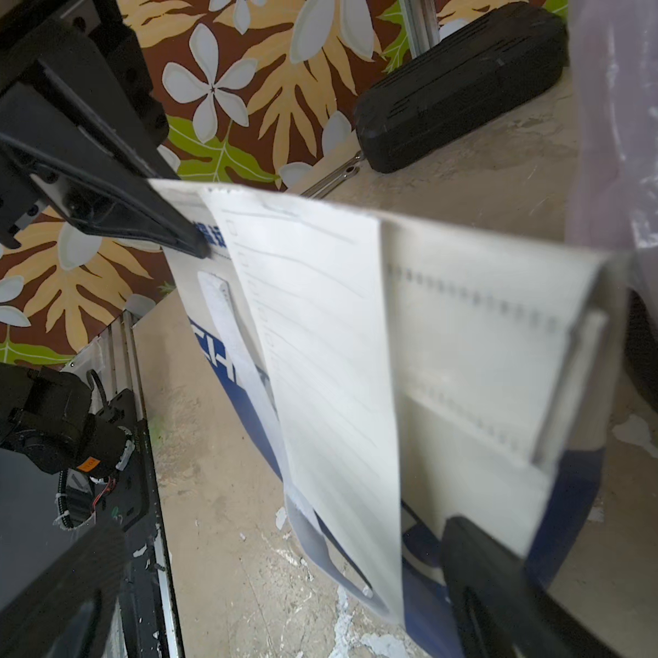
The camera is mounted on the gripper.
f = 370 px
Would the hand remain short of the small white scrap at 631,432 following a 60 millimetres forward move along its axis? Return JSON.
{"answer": true}
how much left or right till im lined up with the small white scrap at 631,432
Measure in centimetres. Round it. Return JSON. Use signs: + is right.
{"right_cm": 24}
